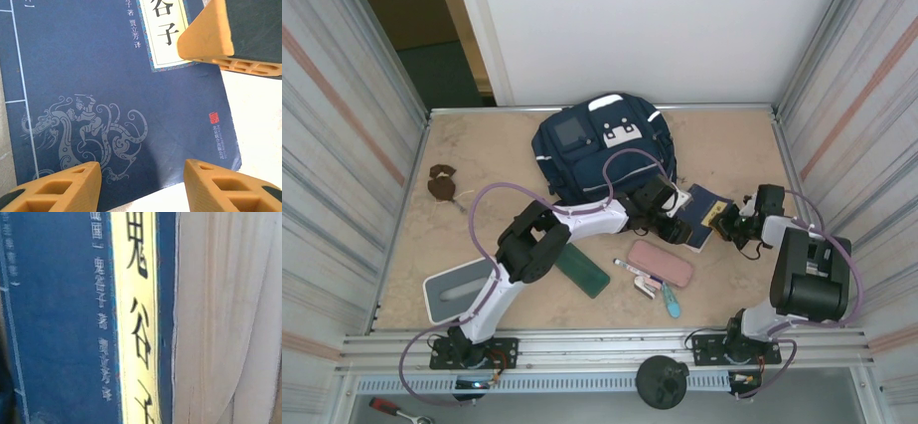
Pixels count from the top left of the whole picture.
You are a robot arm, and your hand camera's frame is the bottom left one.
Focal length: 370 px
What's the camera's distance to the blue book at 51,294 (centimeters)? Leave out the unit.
14
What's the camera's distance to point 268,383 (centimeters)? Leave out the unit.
9
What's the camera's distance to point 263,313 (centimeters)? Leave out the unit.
8
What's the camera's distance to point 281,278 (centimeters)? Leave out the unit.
8
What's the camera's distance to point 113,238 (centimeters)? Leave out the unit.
10
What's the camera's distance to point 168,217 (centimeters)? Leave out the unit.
8
